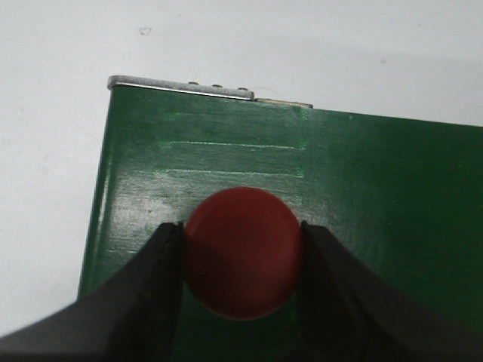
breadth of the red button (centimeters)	4
